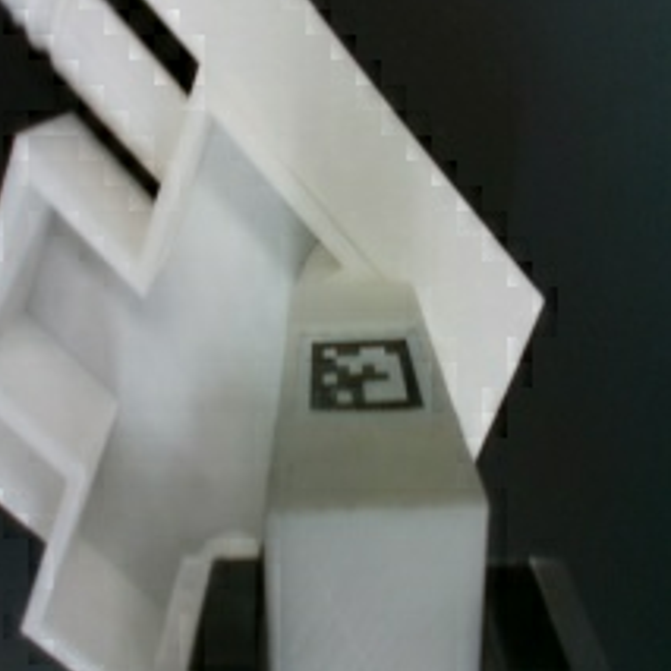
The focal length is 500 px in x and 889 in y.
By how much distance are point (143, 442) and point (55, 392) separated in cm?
2.8

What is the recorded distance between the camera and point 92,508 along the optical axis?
166 mm

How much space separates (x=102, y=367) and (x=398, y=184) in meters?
0.099

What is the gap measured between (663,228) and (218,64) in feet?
0.465

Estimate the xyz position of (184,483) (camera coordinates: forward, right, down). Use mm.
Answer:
(166, -50, 28)

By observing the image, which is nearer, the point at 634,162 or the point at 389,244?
the point at 389,244

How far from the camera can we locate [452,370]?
0.133 m

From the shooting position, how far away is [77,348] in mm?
155

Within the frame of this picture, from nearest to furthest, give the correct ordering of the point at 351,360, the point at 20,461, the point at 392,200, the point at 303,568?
the point at 303,568, the point at 351,360, the point at 392,200, the point at 20,461

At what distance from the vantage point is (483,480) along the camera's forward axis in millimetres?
174

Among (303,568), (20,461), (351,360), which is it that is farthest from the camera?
(20,461)

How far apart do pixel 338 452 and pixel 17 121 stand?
0.124 metres

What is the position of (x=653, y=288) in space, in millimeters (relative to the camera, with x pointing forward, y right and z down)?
(165, 105, -9)

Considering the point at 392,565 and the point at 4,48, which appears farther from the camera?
the point at 4,48

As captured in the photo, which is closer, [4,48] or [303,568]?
[303,568]

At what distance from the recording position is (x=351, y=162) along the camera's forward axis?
4.78 inches

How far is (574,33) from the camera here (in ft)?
0.486

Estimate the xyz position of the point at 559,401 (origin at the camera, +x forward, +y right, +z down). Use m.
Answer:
(0.170, 0.076, 0.013)

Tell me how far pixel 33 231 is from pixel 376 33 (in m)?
0.100

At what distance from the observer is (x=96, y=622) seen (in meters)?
0.158

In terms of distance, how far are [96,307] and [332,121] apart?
0.084 meters

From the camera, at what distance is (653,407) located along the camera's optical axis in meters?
0.173

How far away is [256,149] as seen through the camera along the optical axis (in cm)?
12.0
